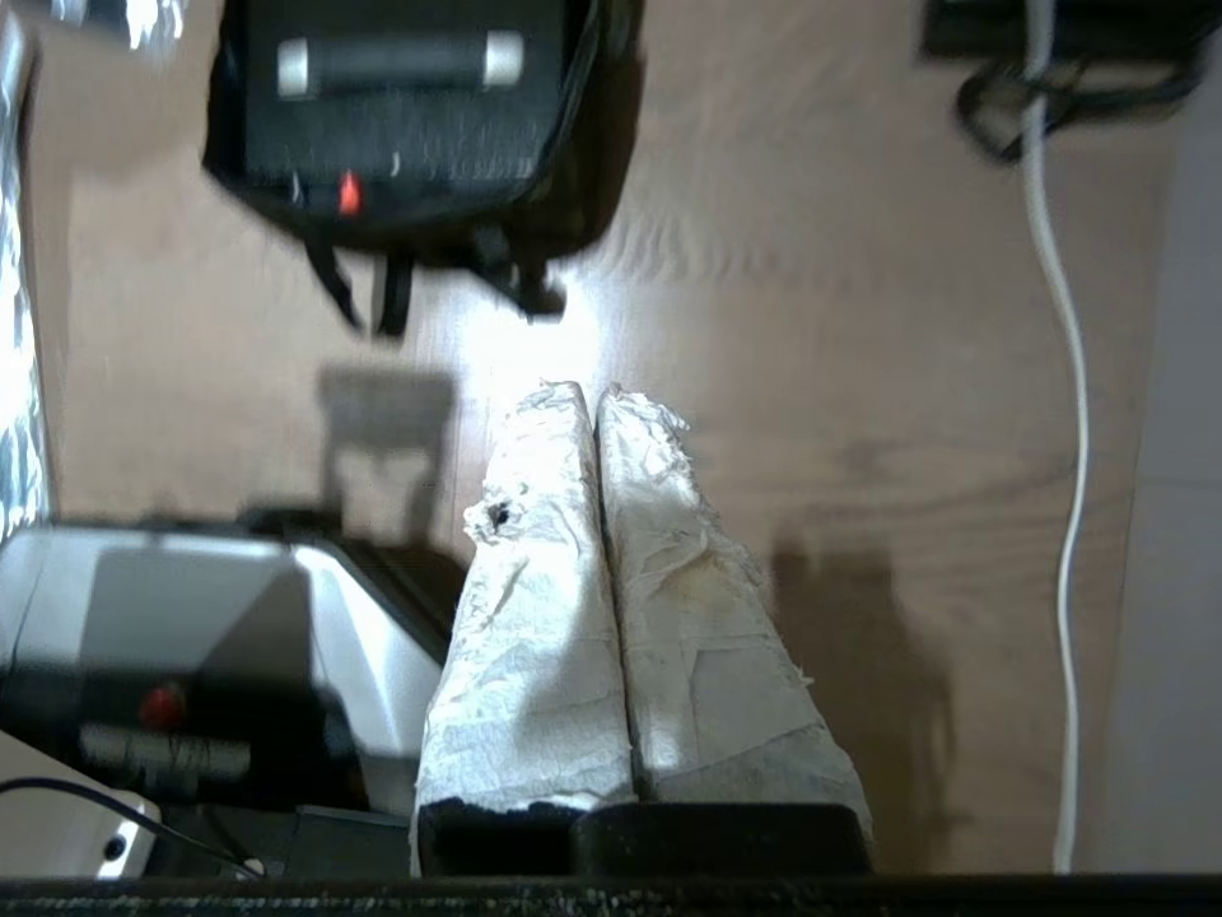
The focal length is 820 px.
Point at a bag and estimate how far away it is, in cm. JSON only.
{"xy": [416, 138], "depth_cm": 64.4}
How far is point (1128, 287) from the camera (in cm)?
70.3
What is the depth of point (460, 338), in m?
0.80
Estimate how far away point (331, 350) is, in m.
0.82
